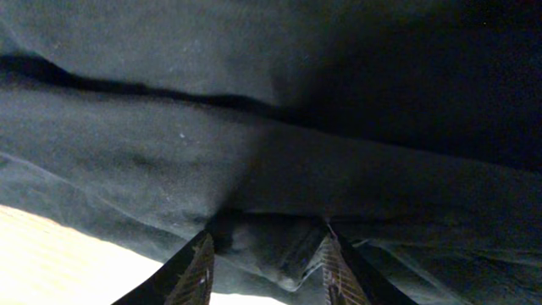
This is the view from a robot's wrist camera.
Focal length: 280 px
- Relative to the gripper's current aim, how far over and up or down is the garment at <284, 110> (inches)? Just the number. Use signs: + is left and up.
= -0.2, +1.8
- Would a 2 inches advance of the TCP along its approach vector fall short of the garment at <284, 110>? (Y/N)
= N
